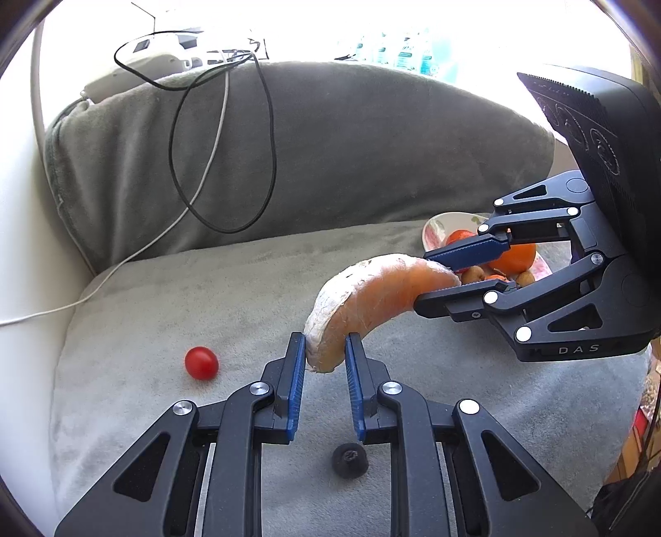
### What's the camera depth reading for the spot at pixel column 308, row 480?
11.6 cm

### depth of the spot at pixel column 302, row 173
26.2 cm

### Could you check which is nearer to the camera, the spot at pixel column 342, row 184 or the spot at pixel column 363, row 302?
the spot at pixel column 363, row 302

